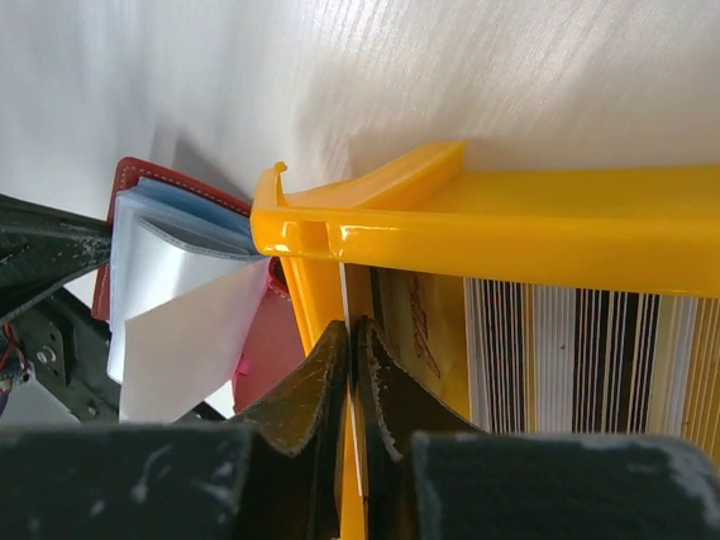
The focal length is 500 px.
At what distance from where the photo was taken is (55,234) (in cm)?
20.2

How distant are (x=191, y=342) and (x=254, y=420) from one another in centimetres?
12.4

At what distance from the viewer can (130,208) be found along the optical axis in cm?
19.9

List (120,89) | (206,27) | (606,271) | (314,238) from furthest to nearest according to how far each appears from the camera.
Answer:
(120,89), (206,27), (314,238), (606,271)

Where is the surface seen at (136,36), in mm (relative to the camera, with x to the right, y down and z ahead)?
(-94, -99, 207)

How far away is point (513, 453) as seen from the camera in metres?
0.03

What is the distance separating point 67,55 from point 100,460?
26.3cm

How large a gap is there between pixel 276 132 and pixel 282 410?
0.14 metres

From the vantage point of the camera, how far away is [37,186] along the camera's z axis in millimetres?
297

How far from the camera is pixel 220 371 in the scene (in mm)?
218

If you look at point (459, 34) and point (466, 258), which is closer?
point (466, 258)

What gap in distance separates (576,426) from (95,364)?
0.33 meters

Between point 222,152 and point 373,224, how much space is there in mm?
131

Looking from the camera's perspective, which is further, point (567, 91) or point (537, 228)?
point (567, 91)

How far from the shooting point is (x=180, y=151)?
0.22 metres

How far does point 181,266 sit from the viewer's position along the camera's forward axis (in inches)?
7.82

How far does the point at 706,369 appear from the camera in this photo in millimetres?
136

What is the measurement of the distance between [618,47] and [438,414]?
10.6cm

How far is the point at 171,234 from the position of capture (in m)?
0.20

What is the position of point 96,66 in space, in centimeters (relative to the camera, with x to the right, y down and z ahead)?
(-12.2, -9.4, 22.7)

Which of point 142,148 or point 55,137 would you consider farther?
point 55,137

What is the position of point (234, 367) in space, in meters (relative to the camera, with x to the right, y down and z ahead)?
(-0.059, 0.046, 0.235)

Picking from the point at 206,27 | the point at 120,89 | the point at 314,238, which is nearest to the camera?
the point at 314,238
